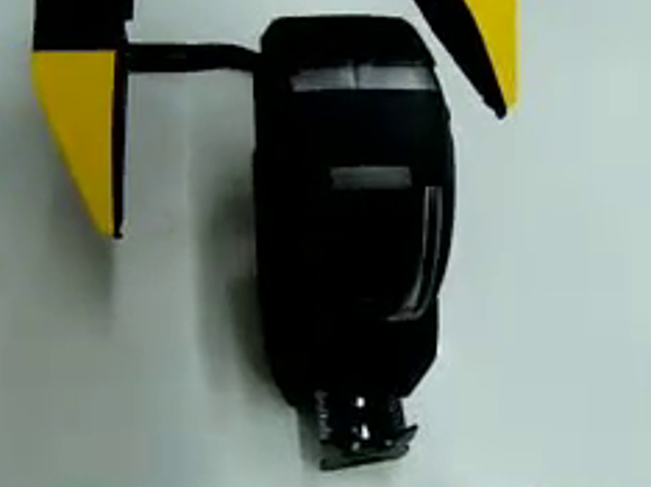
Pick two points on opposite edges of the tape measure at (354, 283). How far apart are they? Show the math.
Real size ≈ 11.3 cm
Opposite edges: (354, 18), (354, 463)
Apparent size = 463 − 18 = 445 px
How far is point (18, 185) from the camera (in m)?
0.210
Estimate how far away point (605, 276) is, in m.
0.198
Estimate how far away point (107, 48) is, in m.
0.124
